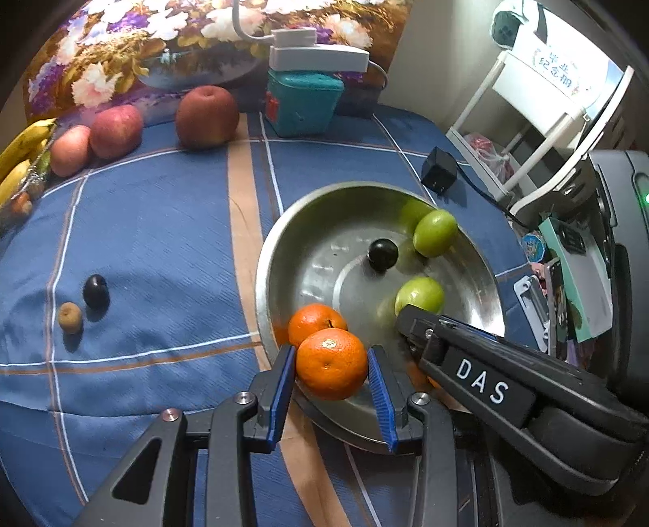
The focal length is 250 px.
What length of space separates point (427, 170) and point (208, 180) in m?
0.27

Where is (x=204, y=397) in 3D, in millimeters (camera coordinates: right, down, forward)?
(-85, 77, 143)

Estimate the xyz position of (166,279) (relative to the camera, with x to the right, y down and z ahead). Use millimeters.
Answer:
(-126, -5, 164)

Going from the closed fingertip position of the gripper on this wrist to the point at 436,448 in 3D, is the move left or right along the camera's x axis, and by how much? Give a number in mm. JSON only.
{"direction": "right", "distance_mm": 29}

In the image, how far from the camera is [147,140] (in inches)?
8.60

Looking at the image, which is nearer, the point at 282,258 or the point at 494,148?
the point at 282,258

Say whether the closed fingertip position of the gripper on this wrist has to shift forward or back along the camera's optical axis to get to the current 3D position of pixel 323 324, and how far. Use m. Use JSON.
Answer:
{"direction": "forward", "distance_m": 0.025}

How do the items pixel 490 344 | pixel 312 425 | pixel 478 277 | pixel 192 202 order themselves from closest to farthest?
pixel 490 344
pixel 312 425
pixel 192 202
pixel 478 277

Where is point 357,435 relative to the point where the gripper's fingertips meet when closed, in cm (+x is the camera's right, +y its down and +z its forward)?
(1.8, 5.7, 0.1)

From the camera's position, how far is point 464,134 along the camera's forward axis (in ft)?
1.54

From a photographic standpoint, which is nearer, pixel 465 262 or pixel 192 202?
pixel 192 202

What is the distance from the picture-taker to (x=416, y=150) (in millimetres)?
349

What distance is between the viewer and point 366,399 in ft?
0.57

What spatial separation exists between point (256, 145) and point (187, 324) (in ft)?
0.70

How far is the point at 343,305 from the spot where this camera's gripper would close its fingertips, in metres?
0.07

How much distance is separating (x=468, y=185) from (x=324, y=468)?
1.447ft

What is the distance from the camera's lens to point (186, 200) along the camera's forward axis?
195 millimetres

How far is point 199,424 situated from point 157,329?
0.12 meters

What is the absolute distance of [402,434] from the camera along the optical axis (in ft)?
0.20

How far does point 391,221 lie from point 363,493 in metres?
0.25

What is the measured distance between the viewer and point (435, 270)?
244 millimetres

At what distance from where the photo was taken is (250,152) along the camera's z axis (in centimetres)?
24.2

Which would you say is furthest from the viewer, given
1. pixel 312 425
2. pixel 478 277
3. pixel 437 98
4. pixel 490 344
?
pixel 437 98

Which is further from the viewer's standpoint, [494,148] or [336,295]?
[494,148]

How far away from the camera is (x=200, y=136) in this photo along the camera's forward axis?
206 millimetres

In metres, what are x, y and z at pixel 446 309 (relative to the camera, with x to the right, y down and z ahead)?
(0.118, 0.025, 0.229)

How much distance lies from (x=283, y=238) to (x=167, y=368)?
0.13m
